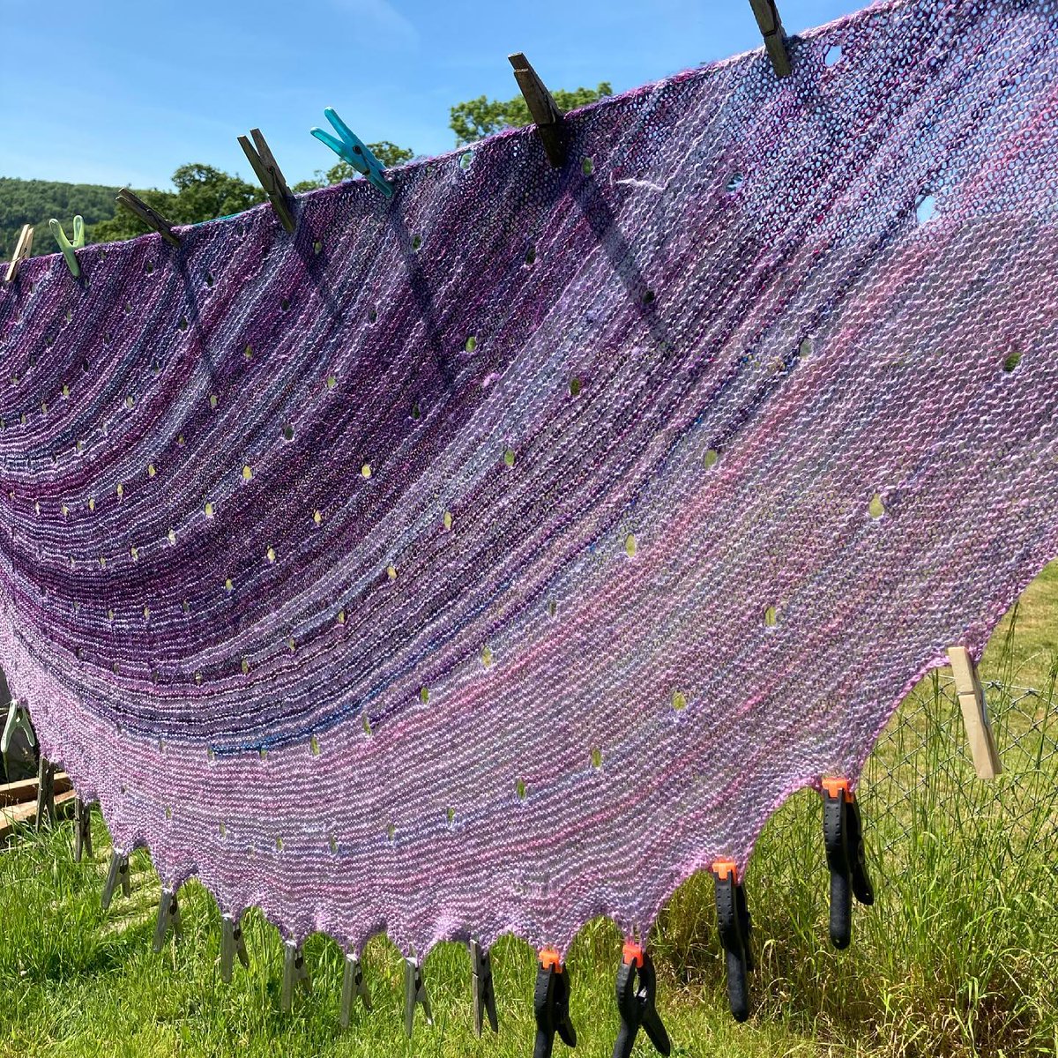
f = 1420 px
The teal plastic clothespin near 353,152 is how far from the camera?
Around 948 mm
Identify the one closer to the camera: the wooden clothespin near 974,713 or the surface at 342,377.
The wooden clothespin near 974,713
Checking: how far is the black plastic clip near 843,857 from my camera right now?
Around 820 mm
